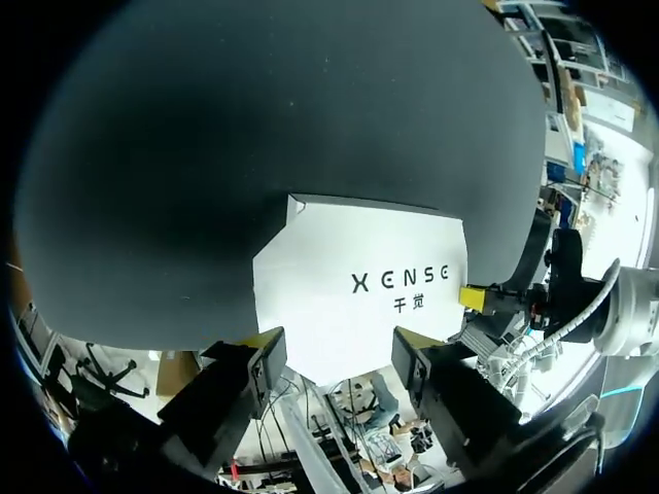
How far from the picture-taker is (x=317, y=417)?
180.1 centimetres

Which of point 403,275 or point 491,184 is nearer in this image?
point 403,275

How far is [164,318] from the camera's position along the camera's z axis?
6.78 inches

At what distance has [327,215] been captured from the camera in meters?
0.163

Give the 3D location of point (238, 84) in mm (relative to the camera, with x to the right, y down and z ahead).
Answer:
(-83, -140, 123)

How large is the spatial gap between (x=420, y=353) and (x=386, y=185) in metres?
0.183

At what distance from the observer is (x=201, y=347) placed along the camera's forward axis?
0.205 m

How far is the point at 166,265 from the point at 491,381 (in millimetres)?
2021

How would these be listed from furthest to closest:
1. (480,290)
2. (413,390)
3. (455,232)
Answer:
(455,232), (480,290), (413,390)

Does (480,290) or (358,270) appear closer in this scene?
(358,270)

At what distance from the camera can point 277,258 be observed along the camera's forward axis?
150 mm

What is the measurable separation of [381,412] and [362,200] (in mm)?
1865

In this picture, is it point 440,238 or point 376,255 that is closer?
point 376,255

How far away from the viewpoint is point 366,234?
17.7 cm

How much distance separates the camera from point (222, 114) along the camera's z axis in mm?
130

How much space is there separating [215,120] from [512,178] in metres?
0.505

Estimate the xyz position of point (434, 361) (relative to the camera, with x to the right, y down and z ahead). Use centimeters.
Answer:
(3.6, 4.0, 6.9)

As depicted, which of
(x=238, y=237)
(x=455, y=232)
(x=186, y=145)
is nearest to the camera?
(x=186, y=145)

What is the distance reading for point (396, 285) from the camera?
192mm

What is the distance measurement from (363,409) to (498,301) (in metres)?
2.422

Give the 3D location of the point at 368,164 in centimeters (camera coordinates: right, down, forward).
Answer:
(2.9, -9.0, 20.1)

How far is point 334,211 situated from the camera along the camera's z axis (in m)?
0.165

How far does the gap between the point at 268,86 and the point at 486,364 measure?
2119 millimetres
